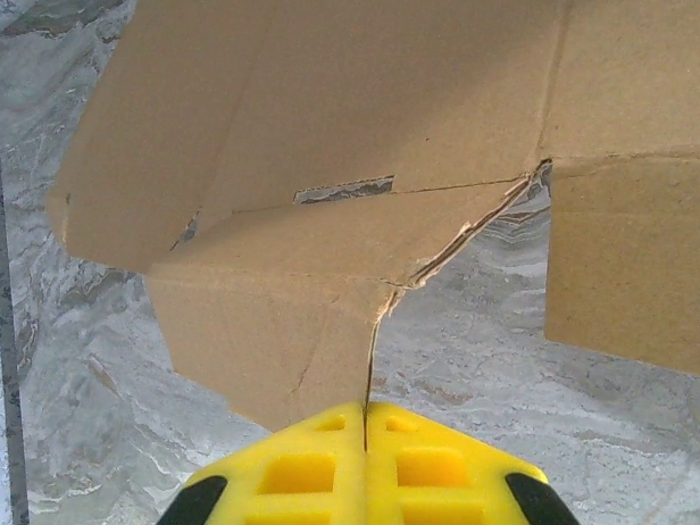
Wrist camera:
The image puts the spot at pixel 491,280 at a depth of twenty-seven centimetres.
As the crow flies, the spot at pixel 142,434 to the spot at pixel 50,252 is twenty-one centimetres.
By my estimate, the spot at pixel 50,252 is forty-four centimetres from the camera.
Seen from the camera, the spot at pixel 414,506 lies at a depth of six centimetres.
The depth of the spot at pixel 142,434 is thirty-seven centimetres.
